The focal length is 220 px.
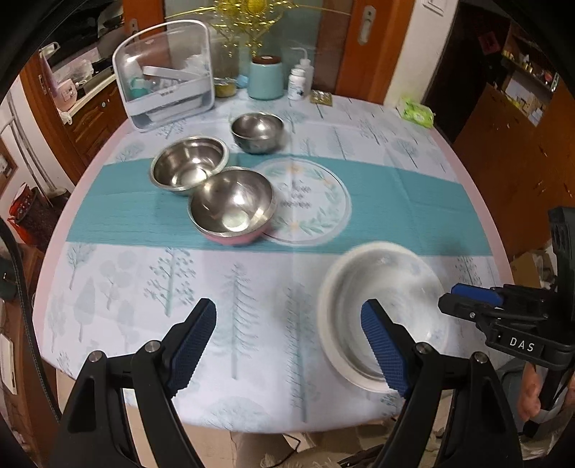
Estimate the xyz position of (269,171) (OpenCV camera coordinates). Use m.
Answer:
(-0.033, -0.140, 0.413)

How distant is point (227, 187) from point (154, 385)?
0.991ft

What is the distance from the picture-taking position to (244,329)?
0.895ft

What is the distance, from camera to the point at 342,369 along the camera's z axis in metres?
0.239

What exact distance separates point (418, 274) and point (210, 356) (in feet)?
1.069

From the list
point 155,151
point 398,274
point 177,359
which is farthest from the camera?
point 155,151

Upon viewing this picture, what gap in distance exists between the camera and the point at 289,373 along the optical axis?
0.817ft

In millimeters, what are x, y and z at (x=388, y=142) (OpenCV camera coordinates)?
(280, -278, 515)

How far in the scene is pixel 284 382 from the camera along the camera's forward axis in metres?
0.242

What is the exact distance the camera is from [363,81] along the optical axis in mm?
596

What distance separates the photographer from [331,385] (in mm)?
244

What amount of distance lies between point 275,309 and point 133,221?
0.299 metres

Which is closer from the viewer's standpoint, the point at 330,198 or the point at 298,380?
the point at 298,380

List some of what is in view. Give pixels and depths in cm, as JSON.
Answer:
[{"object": "white-rimmed shallow bowl", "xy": [407, 294], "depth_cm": 29.6}, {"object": "green tissue pack", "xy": [417, 112], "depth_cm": 59.3}, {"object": "blister pack", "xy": [322, 97], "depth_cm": 60.4}, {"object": "tree-print cloth", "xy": [252, 288], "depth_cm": 30.1}, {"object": "pink-sided steel bowl", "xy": [234, 207], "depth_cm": 33.2}, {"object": "teal jar", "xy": [266, 77], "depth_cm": 50.5}]

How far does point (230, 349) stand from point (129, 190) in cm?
37.4

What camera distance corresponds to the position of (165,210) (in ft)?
1.155

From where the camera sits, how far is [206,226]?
286mm

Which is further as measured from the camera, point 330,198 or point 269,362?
point 330,198
